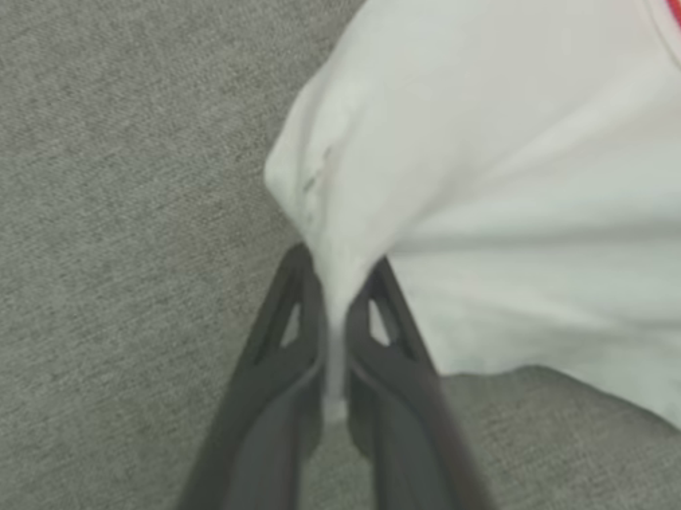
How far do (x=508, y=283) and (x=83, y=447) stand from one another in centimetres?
9.9

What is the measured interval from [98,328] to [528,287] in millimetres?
94

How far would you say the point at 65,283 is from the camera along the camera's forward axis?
14.8 centimetres

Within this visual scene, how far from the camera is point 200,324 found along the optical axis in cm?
14.7

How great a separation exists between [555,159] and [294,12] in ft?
0.219

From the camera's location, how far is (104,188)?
0.488 feet

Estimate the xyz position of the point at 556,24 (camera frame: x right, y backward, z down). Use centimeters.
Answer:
(4.6, -13.9, -4.9)

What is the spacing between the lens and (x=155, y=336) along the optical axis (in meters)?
0.147

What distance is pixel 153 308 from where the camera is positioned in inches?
5.79

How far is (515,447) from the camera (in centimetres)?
14.4

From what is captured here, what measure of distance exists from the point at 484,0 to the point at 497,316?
2.57 inches

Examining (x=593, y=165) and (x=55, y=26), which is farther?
(x=55, y=26)

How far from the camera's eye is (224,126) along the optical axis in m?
0.148

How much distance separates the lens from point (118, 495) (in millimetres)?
146

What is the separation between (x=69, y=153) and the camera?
0.149 metres

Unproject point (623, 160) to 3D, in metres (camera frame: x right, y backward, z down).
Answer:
(0.055, -0.130, -0.019)

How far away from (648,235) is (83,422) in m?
0.126

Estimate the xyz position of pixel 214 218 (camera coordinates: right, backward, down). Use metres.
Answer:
(-0.028, -0.147, -0.009)
